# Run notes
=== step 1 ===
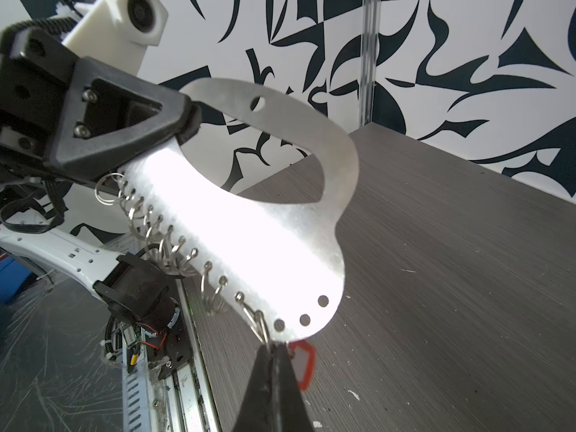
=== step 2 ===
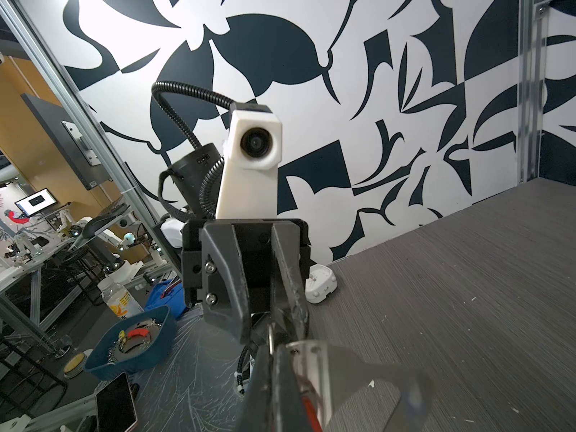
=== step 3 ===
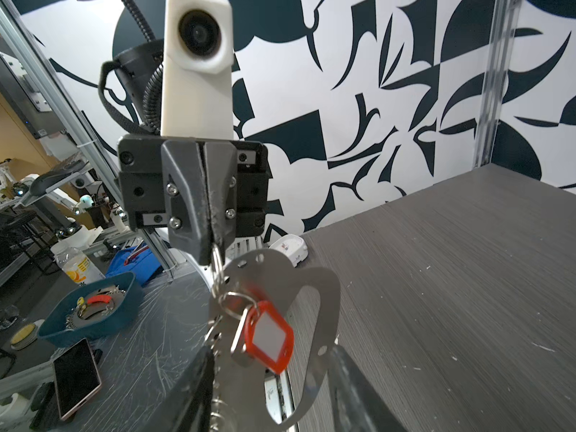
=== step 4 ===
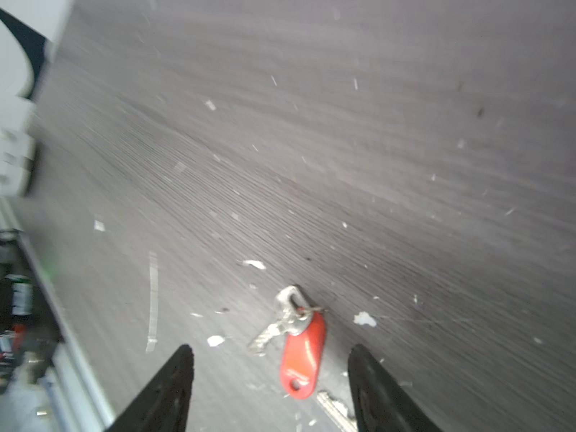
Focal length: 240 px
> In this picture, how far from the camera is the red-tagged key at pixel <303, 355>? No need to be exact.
It's 0.14m away.
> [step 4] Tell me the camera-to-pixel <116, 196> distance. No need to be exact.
Close to 0.24m.
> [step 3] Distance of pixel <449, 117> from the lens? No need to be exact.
0.73m, roughly.
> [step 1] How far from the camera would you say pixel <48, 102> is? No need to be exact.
That's 0.13m.
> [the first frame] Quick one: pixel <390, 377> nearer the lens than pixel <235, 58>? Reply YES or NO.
YES
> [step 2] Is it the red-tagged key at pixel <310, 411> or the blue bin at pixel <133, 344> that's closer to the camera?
The red-tagged key is closest.
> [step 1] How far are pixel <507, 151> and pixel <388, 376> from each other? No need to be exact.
approx 0.54m
